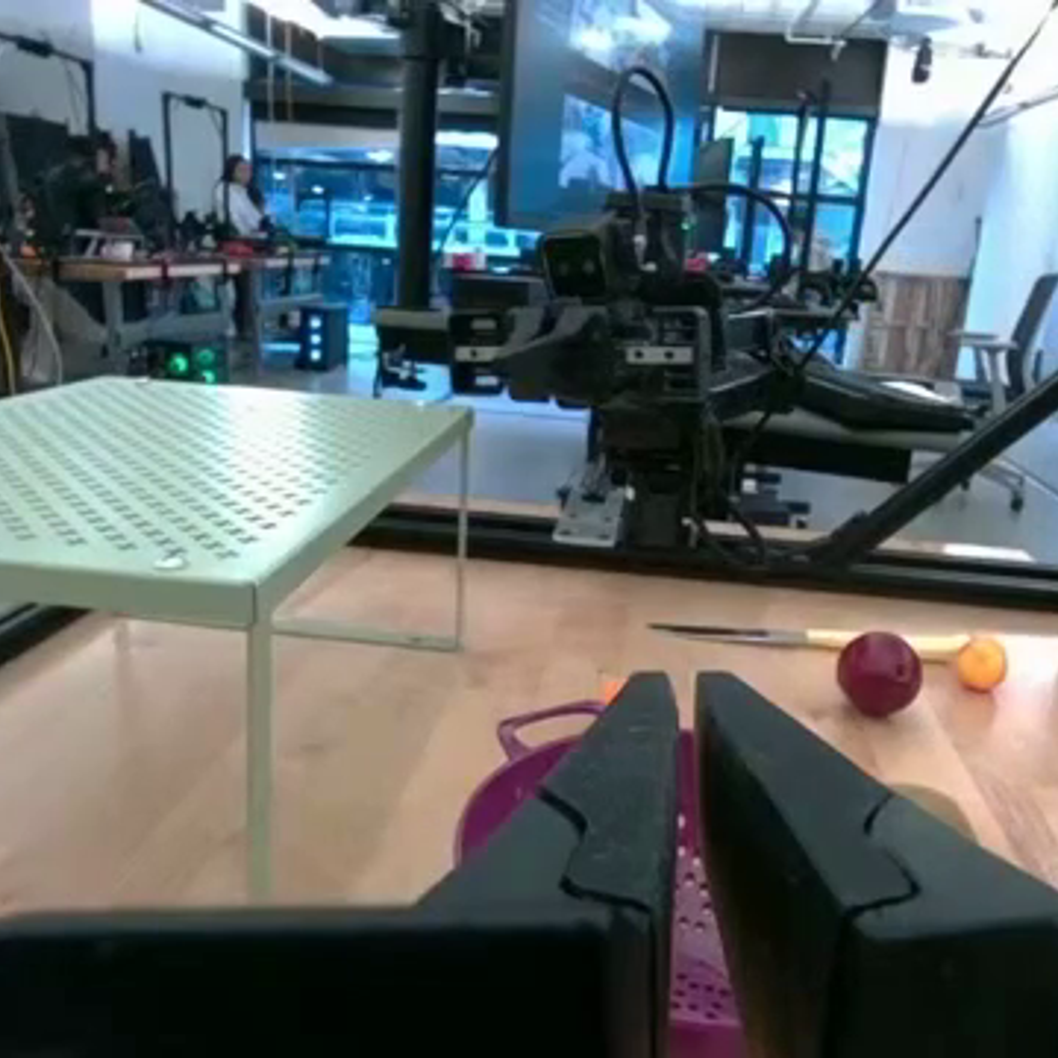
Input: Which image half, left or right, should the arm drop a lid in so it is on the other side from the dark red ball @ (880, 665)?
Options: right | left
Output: left
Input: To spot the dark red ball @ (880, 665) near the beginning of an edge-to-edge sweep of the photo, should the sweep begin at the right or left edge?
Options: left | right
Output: right
